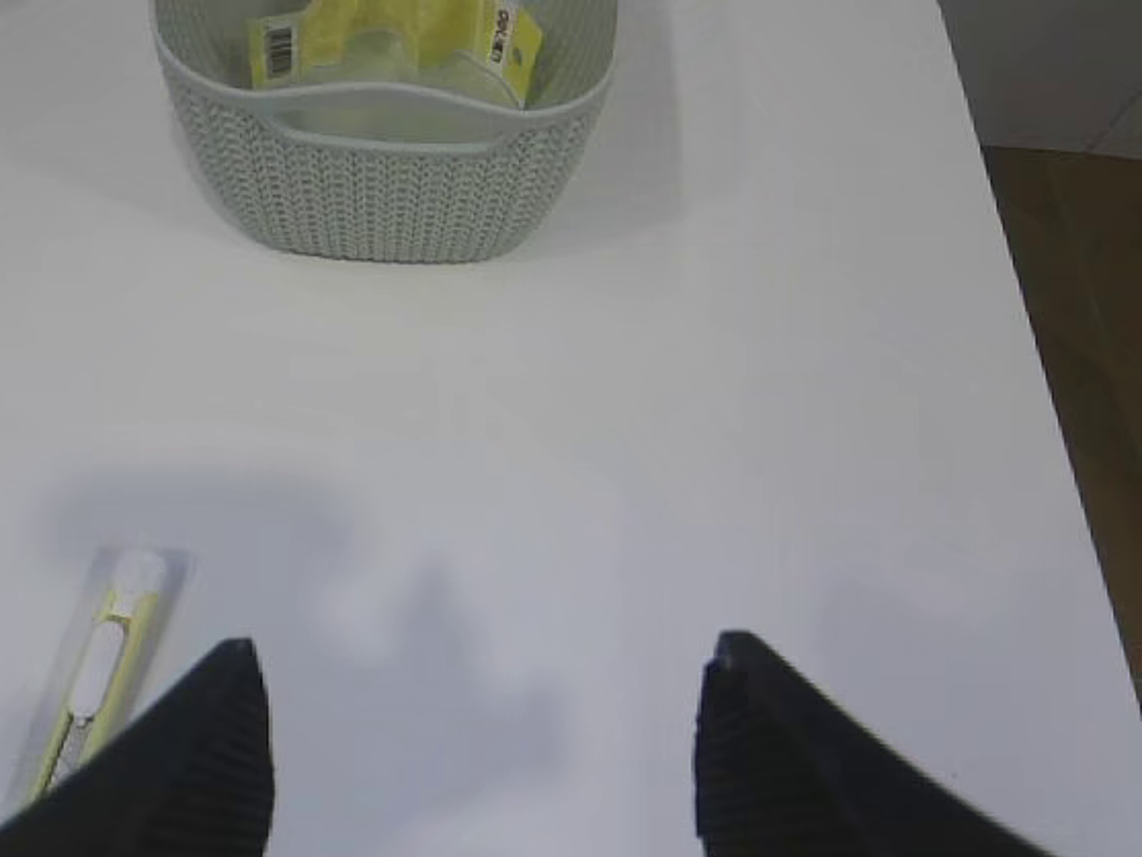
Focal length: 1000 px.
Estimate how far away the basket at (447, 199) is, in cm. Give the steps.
Physical size ~ 13.2 cm
Edges: (185, 131), (589, 131)
Size in the image = 589 - 185 = 404 px
Depth = focal length * physical size / size in the image = 1000 * 13.2 / 404 = 32.7 cm
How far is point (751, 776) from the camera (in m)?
0.100
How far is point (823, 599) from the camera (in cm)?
34.3
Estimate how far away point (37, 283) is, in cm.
36.7
